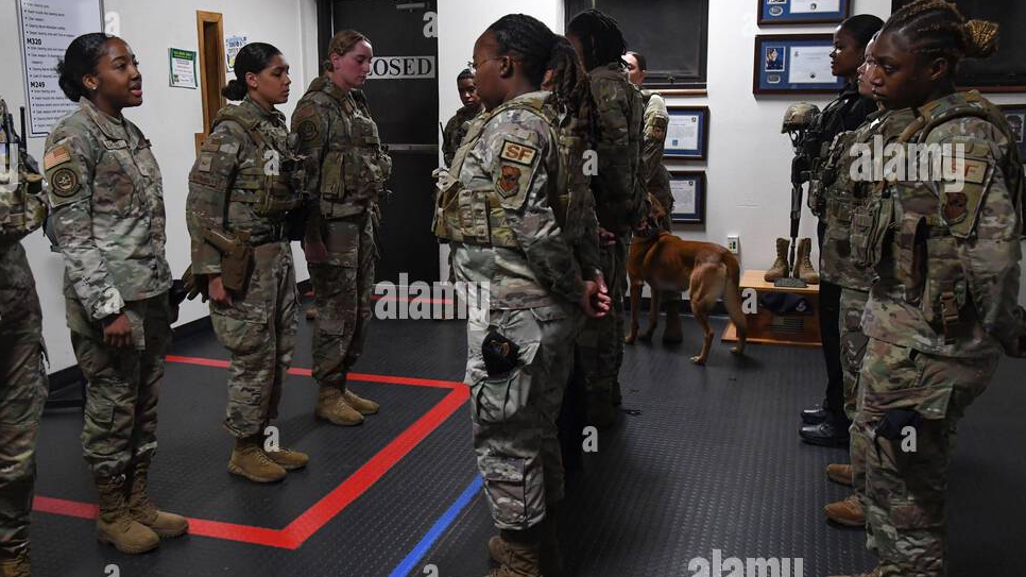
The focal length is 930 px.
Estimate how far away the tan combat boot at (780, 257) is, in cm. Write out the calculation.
Opposite edges: (786, 238), (771, 282)
Physical span ≈ 30.2 cm
Span in the image = √((786 - 771)² + (282 - 238)²) = 46 px
Distance = focal length × physical span / span in the image = 930 × 30.2 / 46 = 610.6 cm
